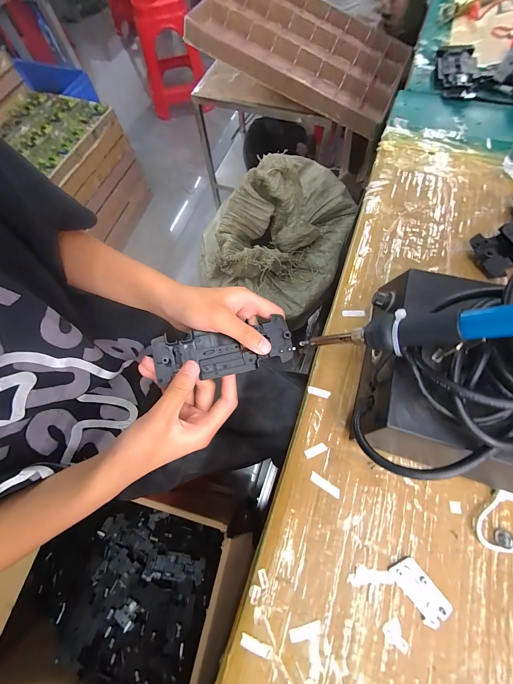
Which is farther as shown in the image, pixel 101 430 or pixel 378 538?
pixel 101 430

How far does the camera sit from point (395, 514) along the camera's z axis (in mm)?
182

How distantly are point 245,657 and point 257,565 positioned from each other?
4.7 cm

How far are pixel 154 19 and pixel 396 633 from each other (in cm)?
217.3

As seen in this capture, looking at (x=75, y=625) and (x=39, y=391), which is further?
(x=75, y=625)

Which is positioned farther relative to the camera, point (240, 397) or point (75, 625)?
point (75, 625)

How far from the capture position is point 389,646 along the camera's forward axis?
157 mm

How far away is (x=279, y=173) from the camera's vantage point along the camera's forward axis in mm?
546

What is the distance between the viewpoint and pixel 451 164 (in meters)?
0.304

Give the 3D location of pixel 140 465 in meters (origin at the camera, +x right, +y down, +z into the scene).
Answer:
(-0.095, 0.101, 0.213)

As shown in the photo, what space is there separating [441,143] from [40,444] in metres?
0.577

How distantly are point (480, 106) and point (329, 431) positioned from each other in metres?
0.463

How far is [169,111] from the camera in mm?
1625

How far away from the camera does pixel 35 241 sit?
0.700 ft

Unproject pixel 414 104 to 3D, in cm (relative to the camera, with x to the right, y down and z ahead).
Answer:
(21.3, -31.9, 35.1)

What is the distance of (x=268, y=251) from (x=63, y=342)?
1.311ft

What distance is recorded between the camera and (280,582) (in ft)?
0.569

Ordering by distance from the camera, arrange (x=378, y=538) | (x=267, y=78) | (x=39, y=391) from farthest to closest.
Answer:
1. (x=267, y=78)
2. (x=39, y=391)
3. (x=378, y=538)

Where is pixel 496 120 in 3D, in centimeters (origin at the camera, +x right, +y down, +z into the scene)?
(30.7, -28.3, 33.4)

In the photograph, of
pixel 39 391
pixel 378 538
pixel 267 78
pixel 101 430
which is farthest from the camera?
pixel 267 78

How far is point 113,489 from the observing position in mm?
215

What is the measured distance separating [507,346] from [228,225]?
497mm

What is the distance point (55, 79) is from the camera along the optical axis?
1.511m
